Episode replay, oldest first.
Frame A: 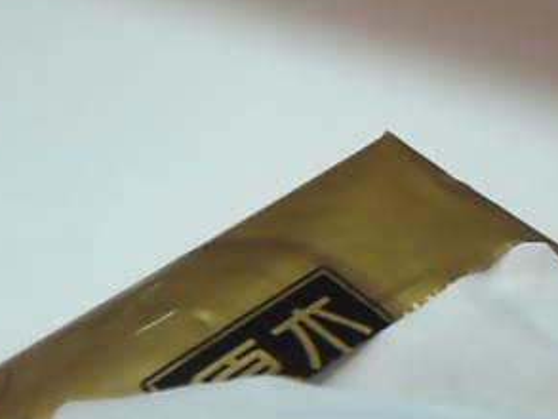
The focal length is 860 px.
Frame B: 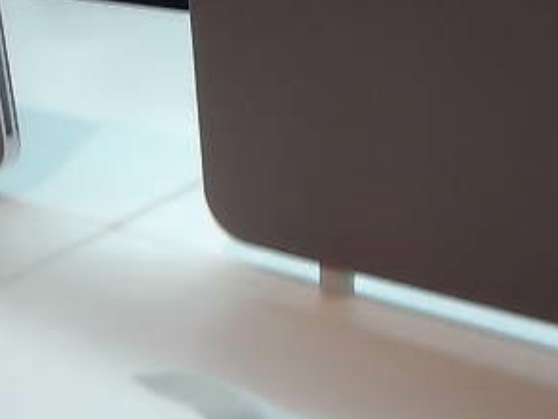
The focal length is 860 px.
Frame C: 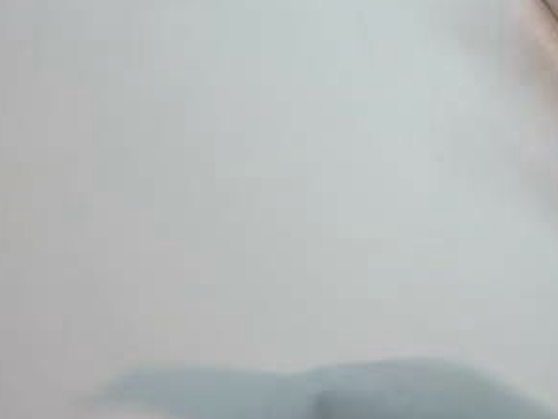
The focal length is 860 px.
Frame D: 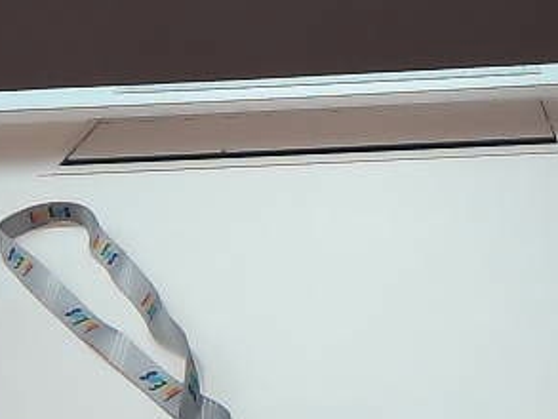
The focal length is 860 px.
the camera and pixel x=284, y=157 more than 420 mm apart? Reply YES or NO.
YES.

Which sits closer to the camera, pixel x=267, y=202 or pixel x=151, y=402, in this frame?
Pixel x=151, y=402.

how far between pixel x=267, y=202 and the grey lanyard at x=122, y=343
164 mm.

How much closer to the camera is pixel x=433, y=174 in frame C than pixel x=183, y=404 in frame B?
196 mm.

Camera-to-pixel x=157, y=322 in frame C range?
281 mm.

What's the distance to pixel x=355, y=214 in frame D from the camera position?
542 mm.

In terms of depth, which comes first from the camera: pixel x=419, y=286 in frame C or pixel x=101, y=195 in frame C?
Pixel x=419, y=286 in frame C.

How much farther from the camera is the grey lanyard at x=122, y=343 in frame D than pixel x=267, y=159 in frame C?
146 mm.

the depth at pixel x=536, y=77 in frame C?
279 mm.

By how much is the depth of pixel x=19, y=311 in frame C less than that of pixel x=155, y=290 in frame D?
172 mm.

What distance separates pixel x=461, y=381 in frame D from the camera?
380 mm.

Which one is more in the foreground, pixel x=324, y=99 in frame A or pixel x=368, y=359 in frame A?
Pixel x=368, y=359 in frame A.

